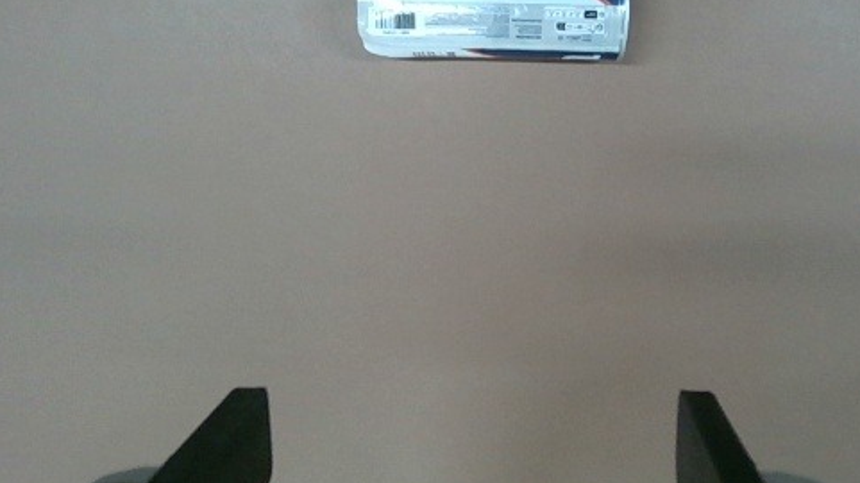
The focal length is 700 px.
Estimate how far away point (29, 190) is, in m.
0.63
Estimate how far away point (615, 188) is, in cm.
62.5
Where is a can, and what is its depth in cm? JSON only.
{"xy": [417, 9], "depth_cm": 53.0}
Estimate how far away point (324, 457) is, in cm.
66.8
